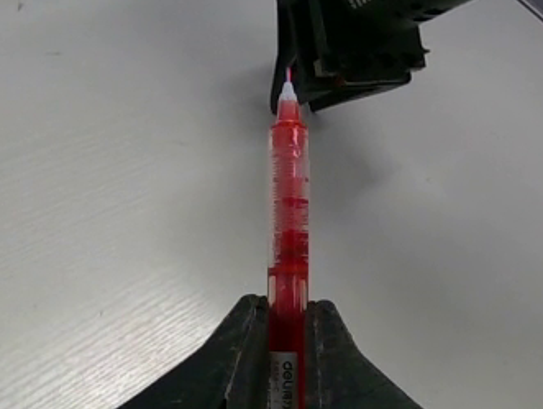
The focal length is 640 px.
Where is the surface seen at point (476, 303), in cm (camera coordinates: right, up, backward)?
(13.2, -6.3, -40.4)

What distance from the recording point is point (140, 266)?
36.1 cm

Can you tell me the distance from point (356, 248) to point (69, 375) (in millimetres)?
187

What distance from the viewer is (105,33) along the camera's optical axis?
0.47 metres

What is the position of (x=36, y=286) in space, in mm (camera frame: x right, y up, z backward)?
(-121, -43, -339)

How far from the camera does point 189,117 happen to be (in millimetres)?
442

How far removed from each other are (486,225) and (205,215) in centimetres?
20.1

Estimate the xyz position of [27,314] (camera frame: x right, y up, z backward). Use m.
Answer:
(-0.123, -0.056, -0.328)

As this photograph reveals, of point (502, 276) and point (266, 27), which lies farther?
point (266, 27)

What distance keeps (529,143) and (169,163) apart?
29.9 centimetres

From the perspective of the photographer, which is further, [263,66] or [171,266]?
[263,66]

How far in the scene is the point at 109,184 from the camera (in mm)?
390

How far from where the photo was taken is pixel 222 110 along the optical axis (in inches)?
17.88

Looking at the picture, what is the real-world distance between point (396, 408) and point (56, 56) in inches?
16.42

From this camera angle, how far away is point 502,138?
0.52m

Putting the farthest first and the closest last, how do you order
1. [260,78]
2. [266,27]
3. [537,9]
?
[537,9] → [266,27] → [260,78]

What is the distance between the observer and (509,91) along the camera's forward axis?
1.845 feet

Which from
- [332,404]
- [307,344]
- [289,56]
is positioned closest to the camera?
[332,404]

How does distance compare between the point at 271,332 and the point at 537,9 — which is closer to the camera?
the point at 271,332

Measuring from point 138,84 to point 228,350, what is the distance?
367mm

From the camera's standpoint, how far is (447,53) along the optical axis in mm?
573

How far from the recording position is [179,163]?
41.4 centimetres

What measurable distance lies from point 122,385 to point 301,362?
0.21 meters
